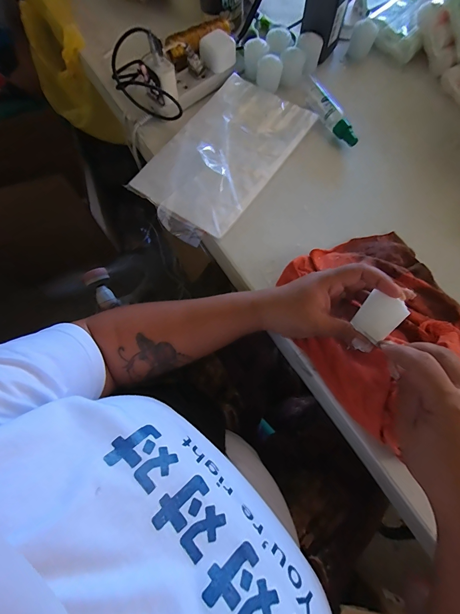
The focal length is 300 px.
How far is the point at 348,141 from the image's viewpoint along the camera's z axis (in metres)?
0.440

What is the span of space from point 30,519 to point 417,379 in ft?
0.858

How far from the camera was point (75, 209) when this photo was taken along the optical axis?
111.6 centimetres

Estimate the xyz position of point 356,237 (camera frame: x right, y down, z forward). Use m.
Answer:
(0.168, -0.093, 0.399)

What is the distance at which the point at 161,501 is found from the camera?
0.197 m

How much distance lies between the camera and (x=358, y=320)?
0.295m

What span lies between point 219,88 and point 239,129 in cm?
10.1

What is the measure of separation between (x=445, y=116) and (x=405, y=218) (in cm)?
21.9

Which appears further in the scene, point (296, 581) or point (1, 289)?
point (1, 289)

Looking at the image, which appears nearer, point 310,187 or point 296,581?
point 296,581

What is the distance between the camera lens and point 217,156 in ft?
1.364

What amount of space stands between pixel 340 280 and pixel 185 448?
0.204 metres

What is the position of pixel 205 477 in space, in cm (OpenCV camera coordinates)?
(-1.8, 12.6, 22.2)

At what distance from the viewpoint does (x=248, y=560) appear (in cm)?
19.7

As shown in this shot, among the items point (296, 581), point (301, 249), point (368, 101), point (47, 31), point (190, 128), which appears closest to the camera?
point (296, 581)

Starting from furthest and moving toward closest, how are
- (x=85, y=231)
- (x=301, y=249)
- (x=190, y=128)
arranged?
(x=85, y=231) → (x=190, y=128) → (x=301, y=249)

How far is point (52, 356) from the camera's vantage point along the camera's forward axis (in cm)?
27.3

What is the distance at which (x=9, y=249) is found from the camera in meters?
1.112

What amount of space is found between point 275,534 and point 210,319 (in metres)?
0.189

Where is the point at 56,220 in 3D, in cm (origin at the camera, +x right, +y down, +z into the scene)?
(-64.1, -32.0, 110.6)

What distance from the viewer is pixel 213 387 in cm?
46.3

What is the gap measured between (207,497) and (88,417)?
10.2cm

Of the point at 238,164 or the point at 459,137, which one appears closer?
the point at 238,164
